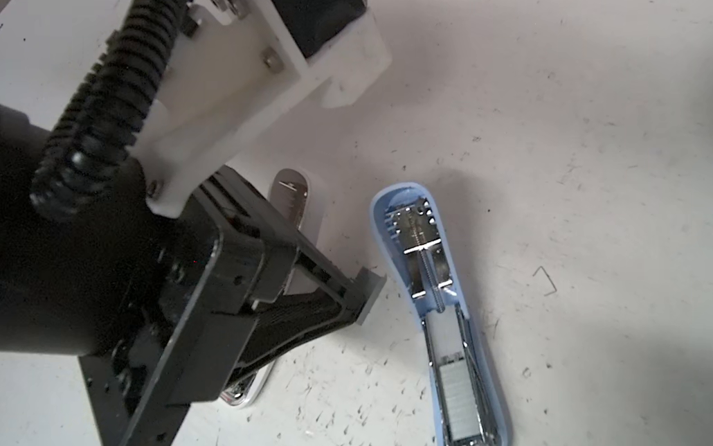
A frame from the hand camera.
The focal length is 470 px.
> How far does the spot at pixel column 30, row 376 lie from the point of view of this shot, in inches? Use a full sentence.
The spot at pixel column 30, row 376 lies at roughly 12.5 in from the camera.
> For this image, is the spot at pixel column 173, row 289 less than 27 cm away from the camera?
Yes.
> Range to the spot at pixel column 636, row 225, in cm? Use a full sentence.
The distance from the camera to the spot at pixel column 636, row 225 is 17.9 cm.
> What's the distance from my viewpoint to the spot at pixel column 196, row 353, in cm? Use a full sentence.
From the viewpoint of this photo, the spot at pixel column 196, row 353 is 13.2 cm away.
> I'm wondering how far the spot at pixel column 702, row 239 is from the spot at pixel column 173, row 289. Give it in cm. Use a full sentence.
The 3D distance between the spot at pixel column 173, row 289 and the spot at pixel column 702, row 239 comes to 18.8 cm.
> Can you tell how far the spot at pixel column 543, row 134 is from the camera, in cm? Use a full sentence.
The depth of the spot at pixel column 543, row 134 is 21.6 cm.
